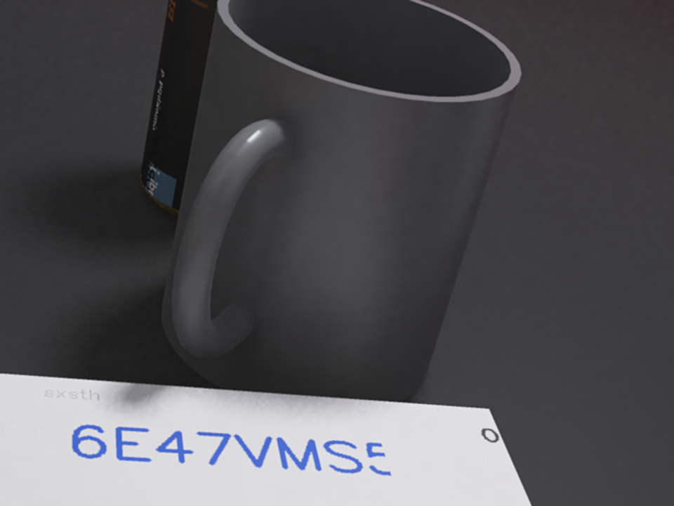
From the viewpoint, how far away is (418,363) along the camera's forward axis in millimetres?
384

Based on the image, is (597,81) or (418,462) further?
(597,81)

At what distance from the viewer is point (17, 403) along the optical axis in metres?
0.307

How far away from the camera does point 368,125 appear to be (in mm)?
324

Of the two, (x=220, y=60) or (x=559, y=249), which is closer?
(x=220, y=60)

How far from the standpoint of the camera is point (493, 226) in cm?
50.8

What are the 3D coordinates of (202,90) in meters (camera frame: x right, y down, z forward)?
(-0.039, -0.047, 0.362)

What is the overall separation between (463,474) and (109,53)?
322 millimetres

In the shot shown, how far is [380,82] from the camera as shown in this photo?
40.9cm

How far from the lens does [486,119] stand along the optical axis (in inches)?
13.38

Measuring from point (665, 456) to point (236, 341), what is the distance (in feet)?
0.473

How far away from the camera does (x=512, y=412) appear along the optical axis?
39.6 cm

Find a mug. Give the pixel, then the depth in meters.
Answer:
[332,193], 0.335 meters

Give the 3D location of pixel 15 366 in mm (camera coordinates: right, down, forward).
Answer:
(-93, 33, 360)

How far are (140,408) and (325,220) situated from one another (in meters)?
0.071

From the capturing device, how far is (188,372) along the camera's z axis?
1.236 feet

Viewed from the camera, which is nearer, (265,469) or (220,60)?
(265,469)

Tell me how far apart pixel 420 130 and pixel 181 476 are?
0.108 meters
